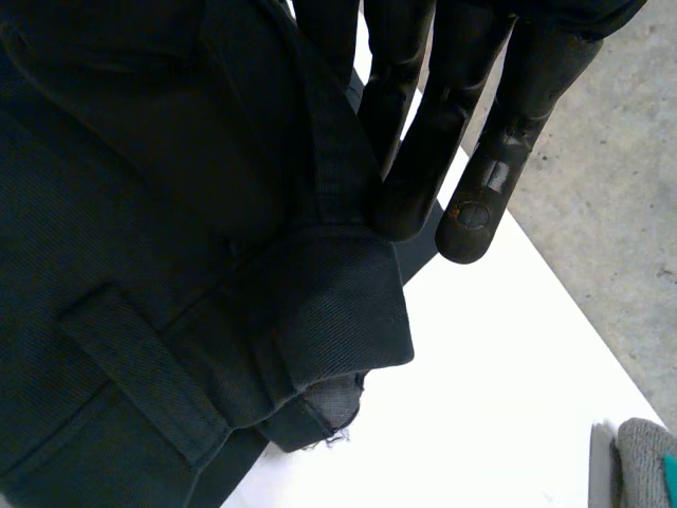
[request] Next, the distance between the spot at pixel (656, 150) and the spot at pixel (658, 393). In centimeters, please. No need to be exact. Format: JSON
[reply] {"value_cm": 31}
[request] what is distance of the spot at pixel (446, 482) to the camera
In centimeters, please. No need to be exact. Format: JSON
[reply] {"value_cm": 21}
[request] What distance separates the spot at pixel (648, 23) from the camera in centimeters? No need to be exact. Format: JSON
[reply] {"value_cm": 46}
[request] What's the depth of the spot at pixel (574, 104) in this frame in centimeters? No need to be exact. Format: JSON
[reply] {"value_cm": 52}
[request] Find the depth of the spot at pixel (461, 327). In centimeters, please. No need to be exact. Format: JSON
[reply] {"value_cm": 31}
[request] How far into the scene is the spot at pixel (658, 393), counting from the camera in centimeters? No need to be exact. Format: JSON
[reply] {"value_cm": 54}
